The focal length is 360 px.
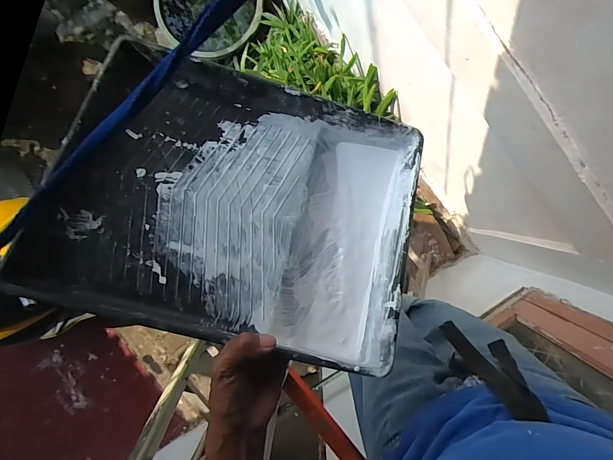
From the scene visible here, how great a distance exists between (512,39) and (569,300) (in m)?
0.787

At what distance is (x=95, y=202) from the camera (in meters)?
0.358

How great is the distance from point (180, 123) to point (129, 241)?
14.2cm

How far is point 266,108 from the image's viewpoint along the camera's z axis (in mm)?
430

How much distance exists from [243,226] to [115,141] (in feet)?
0.513

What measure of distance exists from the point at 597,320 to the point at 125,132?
1.166m

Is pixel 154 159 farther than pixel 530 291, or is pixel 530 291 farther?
pixel 530 291

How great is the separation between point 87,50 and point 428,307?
7.571 ft

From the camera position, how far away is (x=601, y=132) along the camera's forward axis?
68.1 centimetres

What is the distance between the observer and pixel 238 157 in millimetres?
413

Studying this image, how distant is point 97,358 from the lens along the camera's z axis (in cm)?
227.9

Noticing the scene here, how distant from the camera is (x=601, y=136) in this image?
68.4 cm

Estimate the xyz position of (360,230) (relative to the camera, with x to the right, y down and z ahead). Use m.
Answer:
(0.068, 0.001, 0.449)

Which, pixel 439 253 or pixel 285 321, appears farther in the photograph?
pixel 439 253

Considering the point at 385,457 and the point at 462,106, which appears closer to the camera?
the point at 385,457

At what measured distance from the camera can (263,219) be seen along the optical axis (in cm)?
40.3

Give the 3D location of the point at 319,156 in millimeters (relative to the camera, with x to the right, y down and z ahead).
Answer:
(17, -91, 445)

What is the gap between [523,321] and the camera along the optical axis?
1133 mm

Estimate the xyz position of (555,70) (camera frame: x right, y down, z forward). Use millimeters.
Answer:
(478, -308, 679)

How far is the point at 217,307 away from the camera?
0.367 metres

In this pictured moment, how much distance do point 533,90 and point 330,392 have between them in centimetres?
132.0

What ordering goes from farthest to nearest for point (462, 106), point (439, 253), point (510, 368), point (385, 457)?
point (439, 253) → point (462, 106) → point (510, 368) → point (385, 457)

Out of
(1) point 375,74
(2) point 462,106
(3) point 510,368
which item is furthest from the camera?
(1) point 375,74
